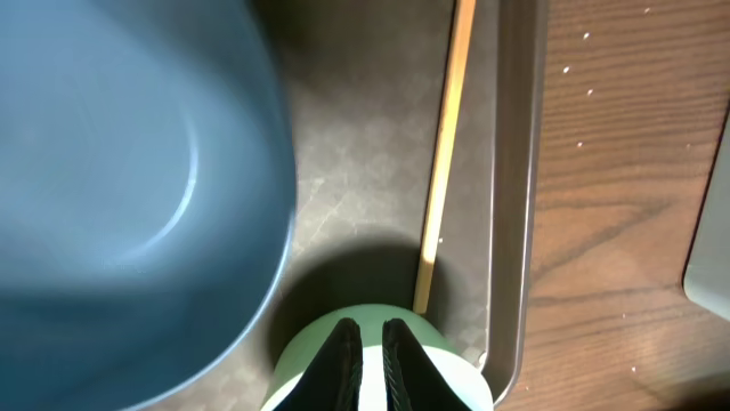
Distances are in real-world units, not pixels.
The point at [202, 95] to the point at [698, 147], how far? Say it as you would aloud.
twenty-six centimetres
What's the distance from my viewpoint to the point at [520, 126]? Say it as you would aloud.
eighteen centimetres
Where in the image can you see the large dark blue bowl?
[115, 194]
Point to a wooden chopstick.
[445, 161]
